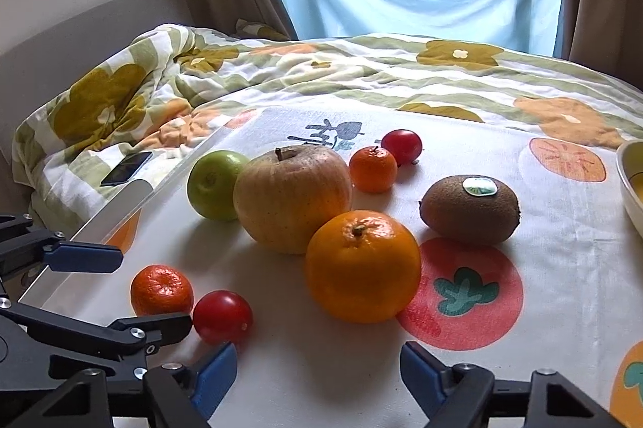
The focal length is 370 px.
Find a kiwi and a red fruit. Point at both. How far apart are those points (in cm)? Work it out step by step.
Kiwi: pixel (477, 214), depth ≈ 20.0 cm
Red fruit: pixel (405, 145), depth ≈ 27.9 cm
Difference across the image ≈ 6.9 cm
Depth difference = 27.9 − 20.0 = 7.9 cm
Straight-line distance = √(difference across the image² + depth difference²) = √(6.9² + 7.9²) = 10.5 cm
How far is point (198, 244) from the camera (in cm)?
25.8
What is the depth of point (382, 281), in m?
0.167
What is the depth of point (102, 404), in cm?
6.9
